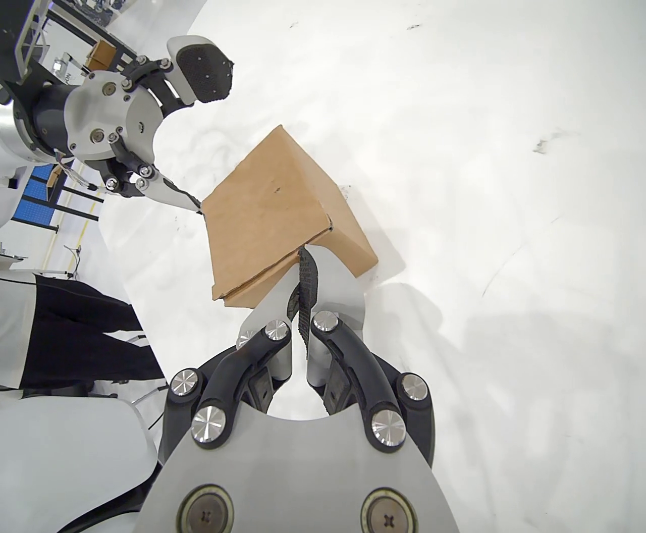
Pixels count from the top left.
| point column 115, row 170 z-depth (cm) | 18.8 |
| lens-to-point column 538, row 95 distance (cm) | 13.7 |
| shallower of point column 327, row 135 and point column 213, row 31 | point column 327, row 135 |
| point column 304, row 12 z-depth (cm) | 29.1 |
| distant one of point column 322, row 147, point column 383, row 333 | point column 322, row 147 |
| real distance point column 383, row 333 to point column 327, row 135 (cm) | 18.4 |
